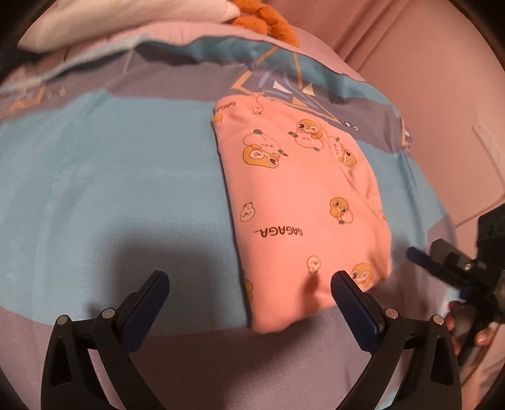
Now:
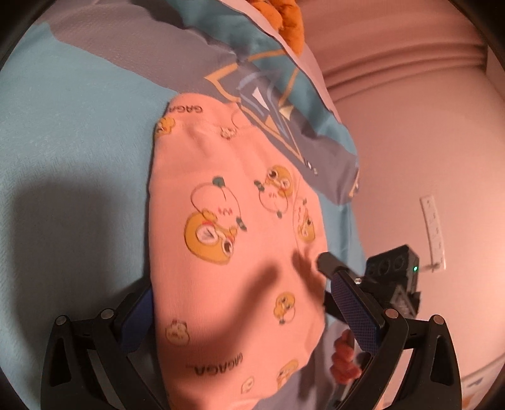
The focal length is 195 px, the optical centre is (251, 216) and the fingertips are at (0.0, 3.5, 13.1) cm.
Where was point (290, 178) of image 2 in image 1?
[317, 125]
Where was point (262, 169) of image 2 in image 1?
[292, 125]
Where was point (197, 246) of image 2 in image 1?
[251, 160]
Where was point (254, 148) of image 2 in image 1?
[280, 114]
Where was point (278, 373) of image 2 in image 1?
[351, 272]
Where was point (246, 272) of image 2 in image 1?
[294, 178]
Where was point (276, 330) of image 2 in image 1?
[337, 227]
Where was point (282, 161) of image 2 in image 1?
[306, 116]
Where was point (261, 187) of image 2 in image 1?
[294, 135]
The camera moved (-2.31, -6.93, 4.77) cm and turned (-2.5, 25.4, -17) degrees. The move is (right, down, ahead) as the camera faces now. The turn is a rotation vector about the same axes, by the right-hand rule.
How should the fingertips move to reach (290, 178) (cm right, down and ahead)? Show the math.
Same point in image 1: (317, 125)
Lens distortion: too large to triangulate
Estimated depth ≈ 18.1 cm
Right of the camera = (x − centre x) × depth ÷ focal length = (290 − 251) × 18.1 ÷ 195 = 3.6 cm
Down from the camera = (y − centre y) × depth ÷ focal length = (178 − 216) × 18.1 ÷ 195 = -3.5 cm
From the fingertips = (right, down, depth) − fingertips = (3.6, -3.5, 18.1) − (0.0, 3.5, 13.1) = (3.6, -7.0, 5.0) cm
Between the fingers? no
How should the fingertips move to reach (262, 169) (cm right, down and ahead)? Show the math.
Same point in image 1: (292, 125)
Lens distortion: too large to triangulate
Estimated depth ≈ 15.7 cm
Right of the camera = (x − centre x) × depth ÷ focal length = (262 − 251) × 15.7 ÷ 195 = 0.9 cm
Down from the camera = (y − centre y) × depth ÷ focal length = (169 − 216) × 15.7 ÷ 195 = -3.8 cm
From the fingertips = (right, down, depth) − fingertips = (0.9, -3.8, 15.7) − (0.0, 3.5, 13.1) = (0.9, -7.3, 2.6) cm
Between the fingers? no
